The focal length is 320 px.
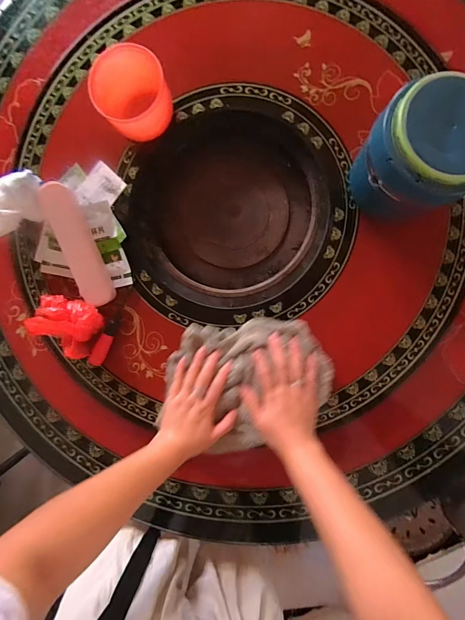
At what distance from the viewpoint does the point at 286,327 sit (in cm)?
50.4

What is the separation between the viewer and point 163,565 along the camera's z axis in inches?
20.40

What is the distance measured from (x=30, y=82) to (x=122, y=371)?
0.56 meters

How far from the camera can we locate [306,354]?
1.625 ft

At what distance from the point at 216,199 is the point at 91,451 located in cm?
51.3

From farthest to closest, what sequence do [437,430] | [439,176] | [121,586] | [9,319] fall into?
[9,319]
[437,430]
[121,586]
[439,176]

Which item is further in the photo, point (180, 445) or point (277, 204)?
point (277, 204)

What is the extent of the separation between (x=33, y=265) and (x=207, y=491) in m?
0.49

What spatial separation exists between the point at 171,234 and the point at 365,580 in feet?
1.75

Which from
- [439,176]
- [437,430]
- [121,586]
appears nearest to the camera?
[439,176]

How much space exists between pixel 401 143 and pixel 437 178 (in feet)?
0.18

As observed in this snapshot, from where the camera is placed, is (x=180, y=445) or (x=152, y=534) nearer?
(x=180, y=445)

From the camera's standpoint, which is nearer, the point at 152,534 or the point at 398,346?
the point at 398,346

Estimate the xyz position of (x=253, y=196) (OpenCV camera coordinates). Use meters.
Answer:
(0.038, -0.204, 0.576)

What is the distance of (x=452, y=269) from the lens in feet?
1.60

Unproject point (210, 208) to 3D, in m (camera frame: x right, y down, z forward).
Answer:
(-0.040, -0.184, 0.583)

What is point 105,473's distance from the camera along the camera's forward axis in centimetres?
40.2

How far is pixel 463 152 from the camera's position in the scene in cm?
34.3

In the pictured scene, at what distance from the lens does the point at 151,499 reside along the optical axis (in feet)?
1.88

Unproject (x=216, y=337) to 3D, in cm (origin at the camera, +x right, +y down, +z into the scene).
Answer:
(-2.6, 4.4, 51.3)

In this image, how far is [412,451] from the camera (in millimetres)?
525

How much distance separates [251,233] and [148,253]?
18.6cm

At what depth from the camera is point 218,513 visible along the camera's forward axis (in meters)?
0.56
